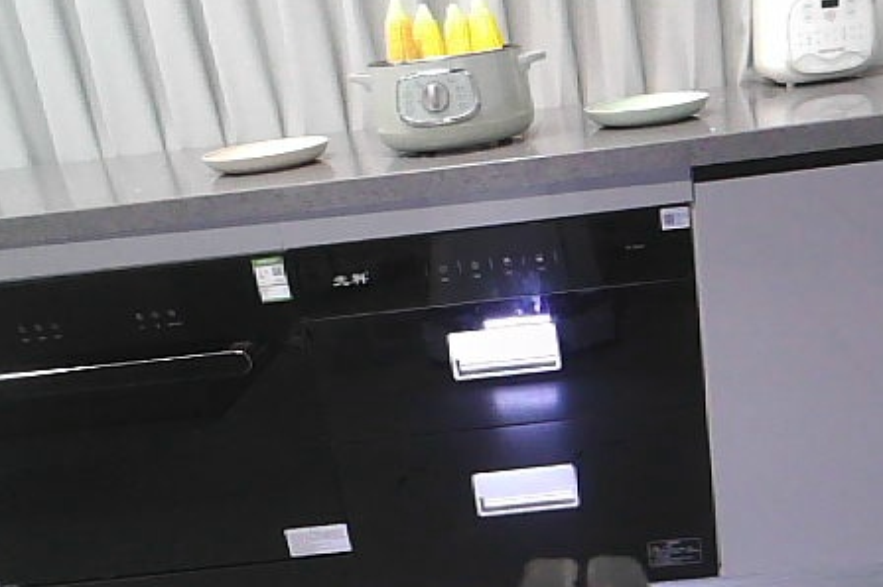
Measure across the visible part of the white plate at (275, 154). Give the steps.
Real span ≈ 18.3 cm
Edges: (204, 163), (323, 148)
Span in the image = √((323 − 204)² + (163 − 148)²) = 120 px
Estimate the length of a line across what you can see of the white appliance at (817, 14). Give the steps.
Real span ≈ 20.9 cm
Edges: (753, 14), (874, 14)
Span in the image = 874 − 753 = 121 px
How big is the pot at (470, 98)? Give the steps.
Real span ≈ 24.6 cm
Edges: (367, 111), (528, 91)
Span in the image = √((528 − 367)² + (111 − 91)²) = 162 px
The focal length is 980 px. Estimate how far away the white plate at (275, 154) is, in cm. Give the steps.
Distance = focal length × real span / span in the image = 980 × 18.3 / 120 = 149.4 cm
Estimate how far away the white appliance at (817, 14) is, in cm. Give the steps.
Distance = focal length × real span / span in the image = 980 × 20.9 / 121 = 169.3 cm
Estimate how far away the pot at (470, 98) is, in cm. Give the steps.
Distance = focal length × real span / span in the image = 980 × 24.6 / 162 = 148.8 cm
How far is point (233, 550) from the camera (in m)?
1.606
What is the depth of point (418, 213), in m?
1.388
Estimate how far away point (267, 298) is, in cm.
144.0
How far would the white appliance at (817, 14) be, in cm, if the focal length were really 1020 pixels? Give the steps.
Distance = focal length × real span / span in the image = 1020 × 20.9 / 121 = 176.2 cm
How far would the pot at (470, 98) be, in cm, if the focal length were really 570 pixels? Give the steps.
Distance = focal length × real span / span in the image = 570 × 24.6 / 162 = 86.6 cm
